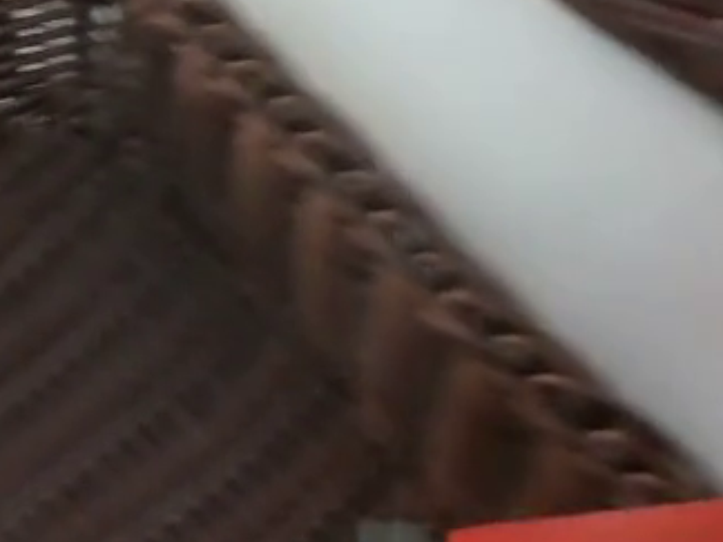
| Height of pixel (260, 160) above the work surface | 0.047 m |
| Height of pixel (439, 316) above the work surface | 0.058 m |
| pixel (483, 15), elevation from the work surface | 0.000 m |
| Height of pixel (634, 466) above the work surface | 0.063 m |
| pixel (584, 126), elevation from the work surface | 0.000 m |
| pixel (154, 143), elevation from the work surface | 0.018 m |
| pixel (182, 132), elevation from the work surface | 0.029 m |
